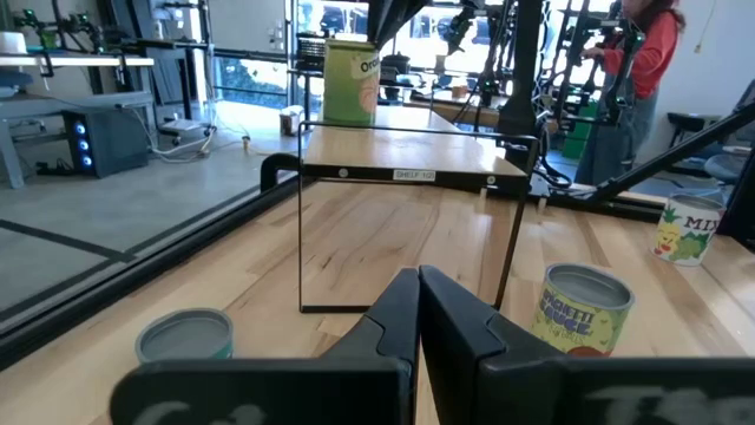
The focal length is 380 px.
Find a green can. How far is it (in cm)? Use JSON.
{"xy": [352, 58], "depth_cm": 42.2}
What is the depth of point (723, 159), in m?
2.357
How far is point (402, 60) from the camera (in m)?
3.414
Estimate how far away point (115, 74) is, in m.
3.406
